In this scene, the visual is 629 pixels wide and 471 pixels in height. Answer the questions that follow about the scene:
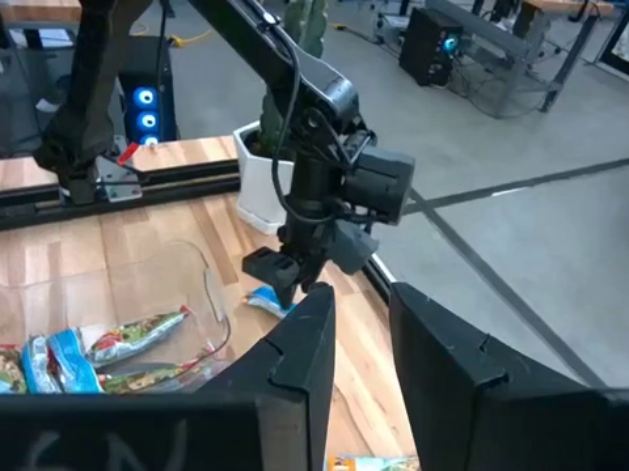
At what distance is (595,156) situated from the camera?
2944 mm

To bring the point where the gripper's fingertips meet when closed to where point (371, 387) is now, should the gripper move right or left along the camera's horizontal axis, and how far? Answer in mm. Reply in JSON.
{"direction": "right", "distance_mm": 56}

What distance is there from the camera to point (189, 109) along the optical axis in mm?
2619

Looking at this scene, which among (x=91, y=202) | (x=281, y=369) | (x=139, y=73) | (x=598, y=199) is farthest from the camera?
(x=598, y=199)

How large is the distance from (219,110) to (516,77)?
7.013 ft

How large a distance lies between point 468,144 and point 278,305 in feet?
8.534

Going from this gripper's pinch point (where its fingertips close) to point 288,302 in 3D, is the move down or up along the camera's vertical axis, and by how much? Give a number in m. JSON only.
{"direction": "down", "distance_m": 0.067}

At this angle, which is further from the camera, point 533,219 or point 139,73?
point 533,219

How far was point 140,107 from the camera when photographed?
6.204ft

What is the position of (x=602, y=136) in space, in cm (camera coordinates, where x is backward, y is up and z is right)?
(-319.8, 76.7, 223.3)

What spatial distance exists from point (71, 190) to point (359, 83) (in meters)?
2.989

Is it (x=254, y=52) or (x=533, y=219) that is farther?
(x=533, y=219)

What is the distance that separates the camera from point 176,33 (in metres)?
3.425

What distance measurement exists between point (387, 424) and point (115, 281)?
40.1 centimetres

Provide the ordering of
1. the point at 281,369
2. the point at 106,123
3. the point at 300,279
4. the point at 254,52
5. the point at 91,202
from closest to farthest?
the point at 281,369
the point at 254,52
the point at 300,279
the point at 106,123
the point at 91,202

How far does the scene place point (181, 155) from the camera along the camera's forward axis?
32.35 inches

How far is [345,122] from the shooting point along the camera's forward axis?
0.435 m

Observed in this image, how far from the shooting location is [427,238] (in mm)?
2053

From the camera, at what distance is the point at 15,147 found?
1.941 metres

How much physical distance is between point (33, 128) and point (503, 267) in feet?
7.630

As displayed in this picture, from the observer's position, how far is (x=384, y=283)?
642mm

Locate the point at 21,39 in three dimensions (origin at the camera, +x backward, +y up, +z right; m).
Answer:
(-2.383, 1.080, -1.612)

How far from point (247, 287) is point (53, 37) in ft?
8.413

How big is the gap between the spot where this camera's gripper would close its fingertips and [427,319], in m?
0.028

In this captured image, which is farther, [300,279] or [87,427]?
[300,279]

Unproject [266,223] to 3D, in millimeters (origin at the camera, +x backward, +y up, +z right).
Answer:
(-693, 20, -76)

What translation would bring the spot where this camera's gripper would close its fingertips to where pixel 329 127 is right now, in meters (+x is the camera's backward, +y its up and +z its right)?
(-0.310, 0.124, 0.000)
